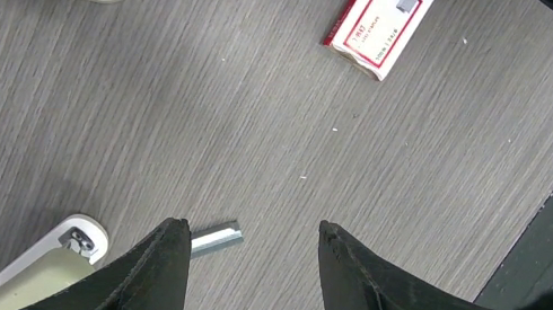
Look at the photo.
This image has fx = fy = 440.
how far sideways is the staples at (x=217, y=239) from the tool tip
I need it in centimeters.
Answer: left by 2.3
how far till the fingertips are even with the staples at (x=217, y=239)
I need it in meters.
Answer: 0.062
